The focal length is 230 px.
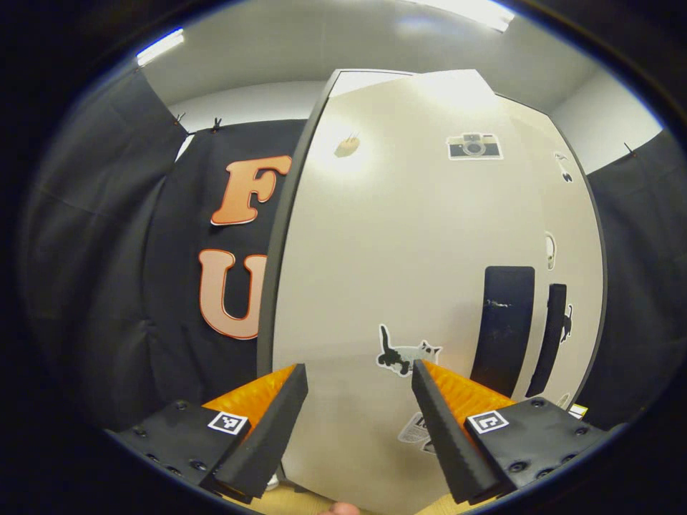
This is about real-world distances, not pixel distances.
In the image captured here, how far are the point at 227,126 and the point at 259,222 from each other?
25.15 inches

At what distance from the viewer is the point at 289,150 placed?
771 millimetres

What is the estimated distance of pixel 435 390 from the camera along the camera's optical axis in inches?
3.81

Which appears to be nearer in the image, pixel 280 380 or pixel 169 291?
pixel 280 380

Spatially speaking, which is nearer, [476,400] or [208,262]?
[476,400]

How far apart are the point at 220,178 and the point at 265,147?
222 mm

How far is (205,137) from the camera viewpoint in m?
0.796

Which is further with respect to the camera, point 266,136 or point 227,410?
point 266,136

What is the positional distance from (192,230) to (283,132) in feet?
1.861

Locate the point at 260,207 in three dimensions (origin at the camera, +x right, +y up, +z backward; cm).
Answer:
(-28.1, 19.2, -71.7)

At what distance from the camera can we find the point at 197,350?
0.683m

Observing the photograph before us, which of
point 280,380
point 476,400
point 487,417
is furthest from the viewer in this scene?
point 280,380

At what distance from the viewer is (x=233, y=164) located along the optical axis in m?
0.759

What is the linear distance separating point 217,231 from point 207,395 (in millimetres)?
781

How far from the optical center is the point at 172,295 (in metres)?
0.685

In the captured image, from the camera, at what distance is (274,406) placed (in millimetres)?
87

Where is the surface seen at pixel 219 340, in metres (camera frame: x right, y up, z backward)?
(-0.443, -0.325, -0.673)

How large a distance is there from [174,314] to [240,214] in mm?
511

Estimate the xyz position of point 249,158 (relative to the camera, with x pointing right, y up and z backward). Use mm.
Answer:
(-377, 443, -772)

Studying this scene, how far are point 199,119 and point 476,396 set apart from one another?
1364mm

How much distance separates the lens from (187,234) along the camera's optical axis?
723 mm

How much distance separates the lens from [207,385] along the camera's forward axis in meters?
0.675

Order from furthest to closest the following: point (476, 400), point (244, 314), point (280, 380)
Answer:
point (244, 314) → point (280, 380) → point (476, 400)
